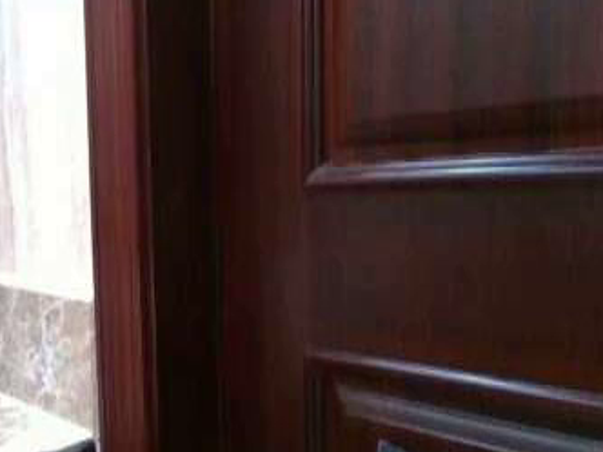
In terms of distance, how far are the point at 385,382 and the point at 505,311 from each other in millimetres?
117

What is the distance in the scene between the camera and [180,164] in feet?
2.026

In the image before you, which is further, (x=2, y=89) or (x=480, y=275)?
(x=2, y=89)

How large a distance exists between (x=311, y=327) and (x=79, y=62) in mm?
340

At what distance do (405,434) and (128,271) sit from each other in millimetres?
291

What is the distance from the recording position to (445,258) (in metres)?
0.533

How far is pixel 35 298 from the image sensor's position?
0.674 metres

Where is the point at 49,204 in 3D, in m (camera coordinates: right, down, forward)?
(-0.299, -0.021, 0.675)

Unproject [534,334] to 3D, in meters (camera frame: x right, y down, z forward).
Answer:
(0.181, 0.065, 0.499)

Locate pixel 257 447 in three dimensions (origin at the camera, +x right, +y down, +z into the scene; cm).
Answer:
(-4.9, 18.1, 64.4)

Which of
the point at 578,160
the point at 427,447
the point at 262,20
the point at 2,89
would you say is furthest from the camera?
the point at 2,89

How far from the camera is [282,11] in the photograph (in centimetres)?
61.0

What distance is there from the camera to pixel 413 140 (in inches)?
21.52

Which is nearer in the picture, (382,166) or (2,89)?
(382,166)

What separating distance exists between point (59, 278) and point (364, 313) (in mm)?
353

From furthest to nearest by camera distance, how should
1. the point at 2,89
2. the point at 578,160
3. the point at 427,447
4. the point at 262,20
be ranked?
the point at 2,89
the point at 262,20
the point at 427,447
the point at 578,160

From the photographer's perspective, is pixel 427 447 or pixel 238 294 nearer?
pixel 427 447

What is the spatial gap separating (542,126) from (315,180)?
200 millimetres

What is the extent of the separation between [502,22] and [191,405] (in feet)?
1.330

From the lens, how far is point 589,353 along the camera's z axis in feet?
1.575

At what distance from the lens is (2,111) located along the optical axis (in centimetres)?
73.0

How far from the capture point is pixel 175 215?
0.611 meters

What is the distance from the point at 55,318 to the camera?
653 millimetres
